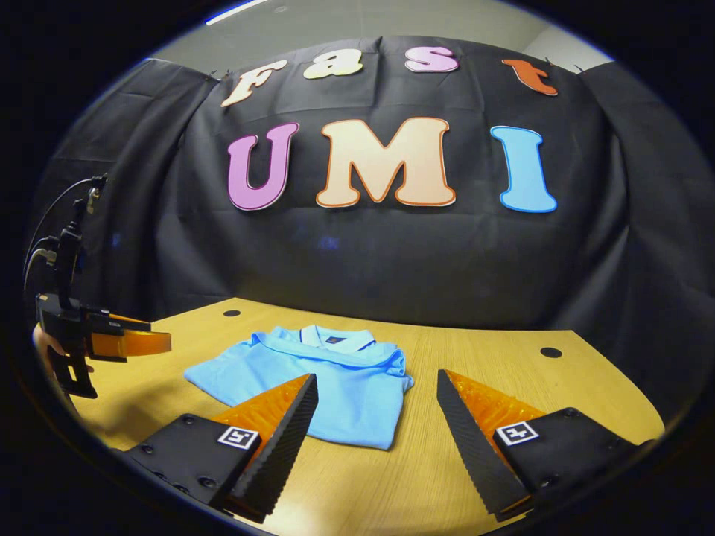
What's the length of the vector from the surface at (259, 127) to the surface at (380, 190) in millimetres? Answer: 522 mm
camera to the surface at (259, 127) distance pls
[millimetres] Answer: 636 mm
How far away from the viewer does the surface at (448, 352) sit in millimetres? Answer: 431 mm
